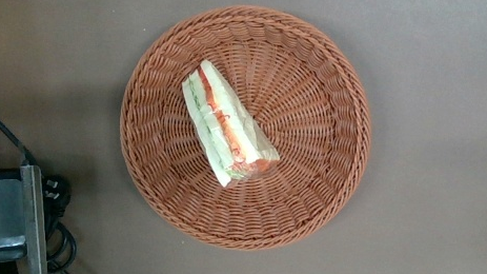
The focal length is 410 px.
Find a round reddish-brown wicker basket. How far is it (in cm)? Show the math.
Pixel: (302, 91)
Endpoints: (121, 128), (369, 128)
Size in the image = 369 - 121 = 248 px
True size: about 28.8 cm
Depth = focal length * true size / size in the image = 410 * 28.8 / 248 = 47.6 cm
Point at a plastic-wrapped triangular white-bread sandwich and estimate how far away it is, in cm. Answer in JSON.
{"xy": [239, 151], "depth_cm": 41.3}
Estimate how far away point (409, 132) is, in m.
0.53
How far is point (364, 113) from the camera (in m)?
0.47
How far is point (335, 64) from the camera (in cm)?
45.1
